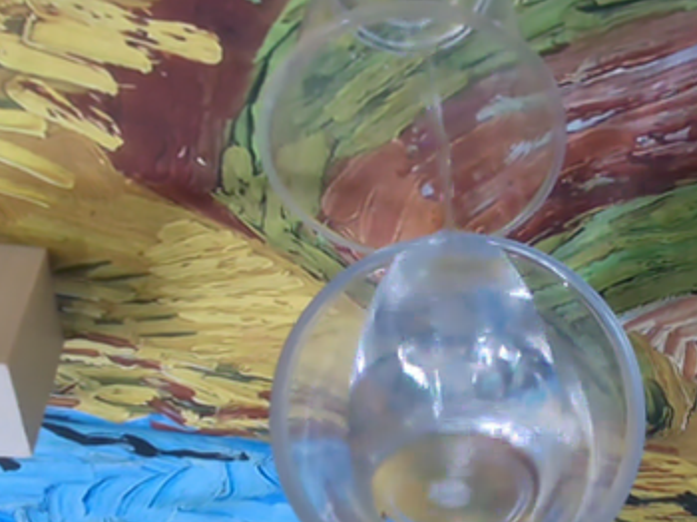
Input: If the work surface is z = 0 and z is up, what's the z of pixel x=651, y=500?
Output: 0.0 in.
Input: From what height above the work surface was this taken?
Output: 10.7 in.
